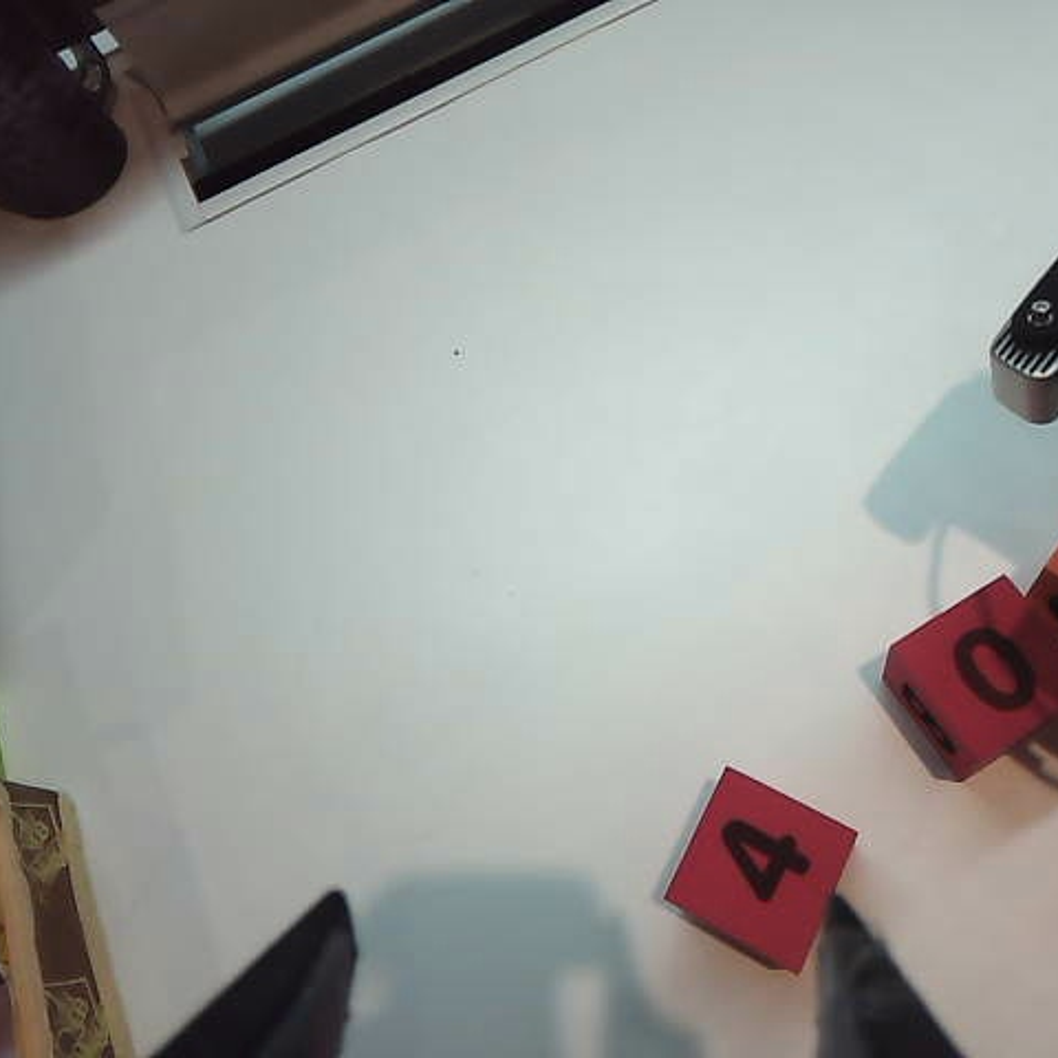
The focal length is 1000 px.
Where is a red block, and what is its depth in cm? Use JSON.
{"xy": [757, 876], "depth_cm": 34.2}
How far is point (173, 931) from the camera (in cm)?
41.1
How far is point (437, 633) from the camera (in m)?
0.44
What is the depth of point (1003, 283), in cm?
47.1
